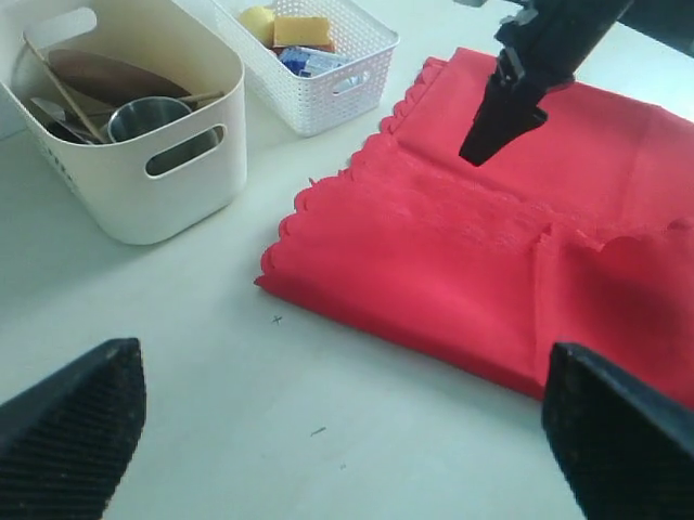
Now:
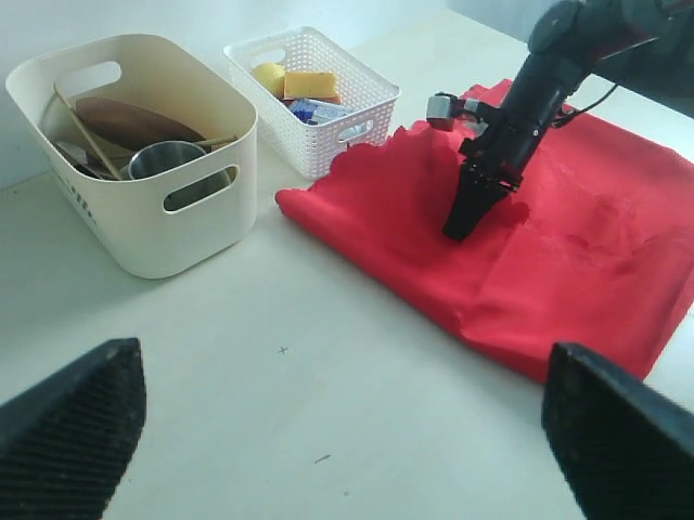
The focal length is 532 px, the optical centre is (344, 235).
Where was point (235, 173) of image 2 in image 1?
[222, 133]
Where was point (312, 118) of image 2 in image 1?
[305, 69]
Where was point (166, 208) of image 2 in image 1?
[149, 172]
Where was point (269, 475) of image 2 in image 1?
[266, 447]
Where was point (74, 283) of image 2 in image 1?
[58, 250]
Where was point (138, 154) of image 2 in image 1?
[117, 112]
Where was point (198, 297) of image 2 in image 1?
[189, 264]
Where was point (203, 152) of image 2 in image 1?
[188, 109]
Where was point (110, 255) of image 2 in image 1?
[94, 219]
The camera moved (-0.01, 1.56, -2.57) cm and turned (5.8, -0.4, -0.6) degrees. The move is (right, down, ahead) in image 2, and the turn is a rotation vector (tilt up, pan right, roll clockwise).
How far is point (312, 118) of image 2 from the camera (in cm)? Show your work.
Same point in image 1: (305, 69)
Lens distortion: small
Without the rotation = (305, 69) rotated by (-5.8, 0.4, 0.6) degrees = (311, 126)
Parallax in y = 126 − 118 = 8 px, too small to triangulate
Depth by eye ≈ 68.2 cm
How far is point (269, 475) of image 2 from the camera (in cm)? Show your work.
Same point in image 1: (266, 447)
Lens distortion: small
Without the rotation = (266, 447) rotated by (-5.8, 0.4, 0.6) degrees = (264, 511)
Parallax in y = 511 − 475 = 36 px
Pixels from centre = 511 − 235 = 276 px
Depth = (focal length × move down − pixels from centre × move ahead) ÷ parallax = (532 × 1.56 − 276 × (-2.57)) ÷ 36 = (829.92 − (-709.32)) ÷ 36 = 1539.24 ÷ 36 = 42.8 cm
